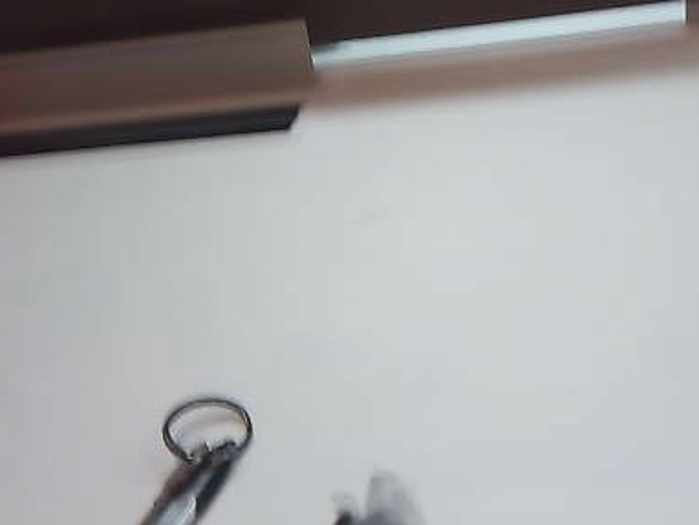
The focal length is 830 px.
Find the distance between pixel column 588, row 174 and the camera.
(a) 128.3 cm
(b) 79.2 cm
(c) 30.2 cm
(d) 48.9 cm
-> (d) 48.9 cm
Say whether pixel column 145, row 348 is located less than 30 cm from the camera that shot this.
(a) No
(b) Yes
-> (a) No
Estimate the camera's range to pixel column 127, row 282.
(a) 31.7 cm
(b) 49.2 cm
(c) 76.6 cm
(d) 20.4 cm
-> (b) 49.2 cm
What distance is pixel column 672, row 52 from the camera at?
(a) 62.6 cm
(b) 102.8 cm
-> (a) 62.6 cm
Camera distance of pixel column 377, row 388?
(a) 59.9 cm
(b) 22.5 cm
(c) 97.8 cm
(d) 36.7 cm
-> (d) 36.7 cm
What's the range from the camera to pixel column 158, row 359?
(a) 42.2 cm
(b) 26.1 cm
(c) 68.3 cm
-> (a) 42.2 cm
